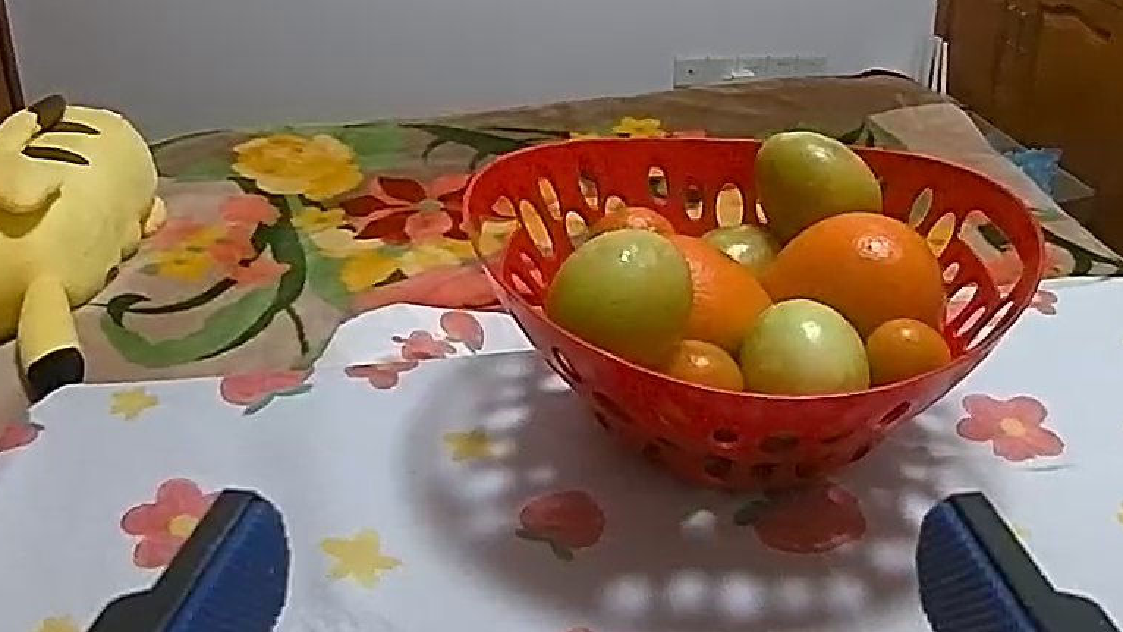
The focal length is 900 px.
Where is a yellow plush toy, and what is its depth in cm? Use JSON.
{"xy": [46, 200], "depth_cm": 83.4}
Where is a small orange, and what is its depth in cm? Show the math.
Position in the image: (870, 266)
Edges: (789, 242), (945, 301)
Size in pixels = sqrt((945 - 789)**2 + (301 - 242)**2) = 167 px
Real size ~ 7.2 cm
Distance from the camera = focal length * real size / size in pixels = 900 * 7.2 / 167 = 38.8 cm
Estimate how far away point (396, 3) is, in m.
2.073
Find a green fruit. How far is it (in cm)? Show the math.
Position in the image: (804, 345)
Edges: (742, 346), (862, 346)
Size in pixels = 862 - 742 = 120 px
Real size ~ 4.5 cm
Distance from the camera = focal length * real size / size in pixels = 900 * 4.5 / 120 = 33.8 cm
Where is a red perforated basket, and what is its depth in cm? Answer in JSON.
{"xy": [714, 437], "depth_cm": 31.4}
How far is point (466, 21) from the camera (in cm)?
213.5
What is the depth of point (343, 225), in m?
1.175
